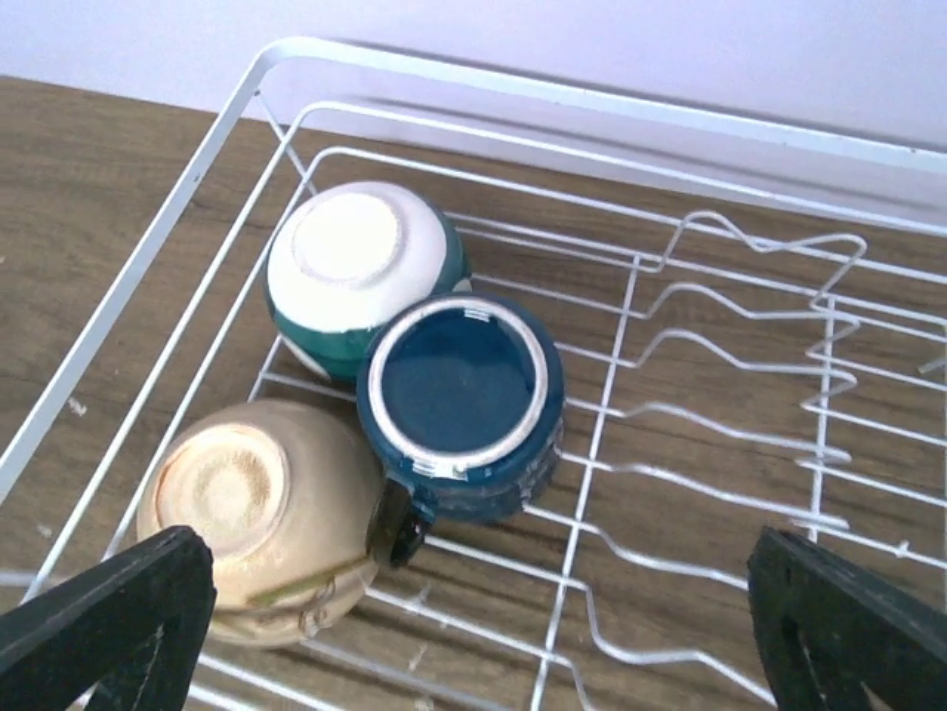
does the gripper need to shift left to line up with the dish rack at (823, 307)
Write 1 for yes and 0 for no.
0

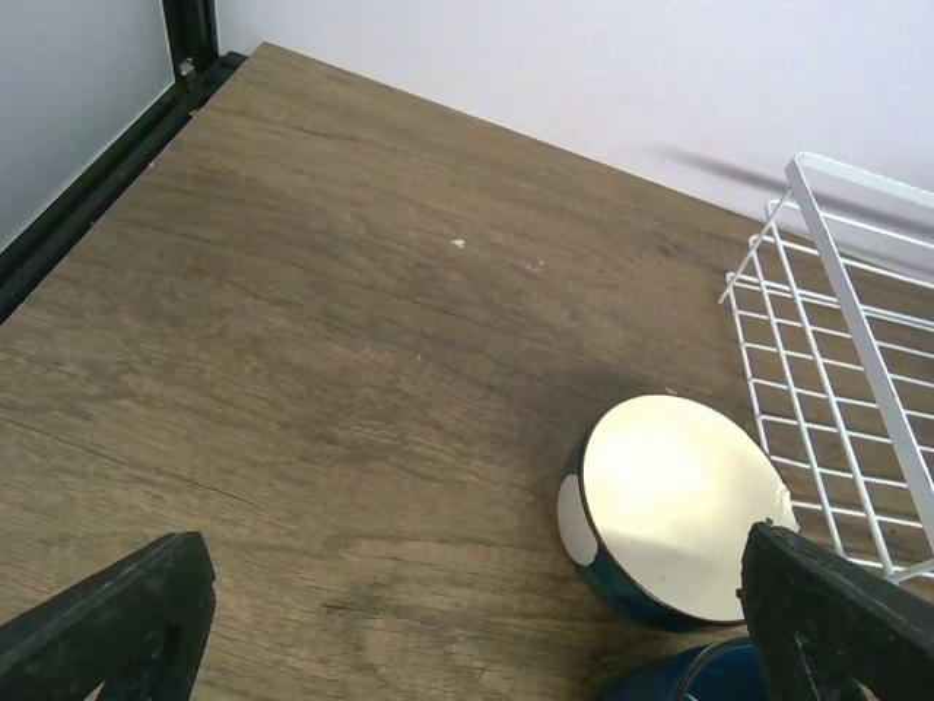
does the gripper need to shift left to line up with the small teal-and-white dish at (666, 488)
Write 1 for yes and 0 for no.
0

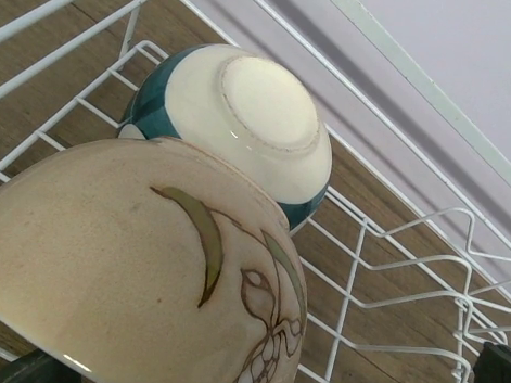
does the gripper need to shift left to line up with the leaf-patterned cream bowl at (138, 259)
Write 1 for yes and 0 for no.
1

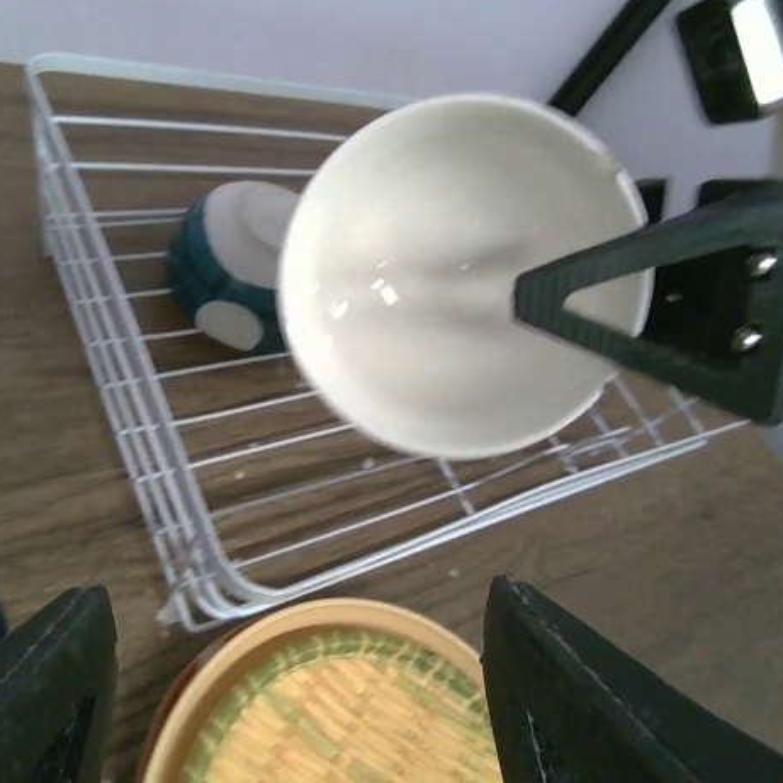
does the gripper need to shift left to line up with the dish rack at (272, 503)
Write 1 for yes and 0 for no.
1

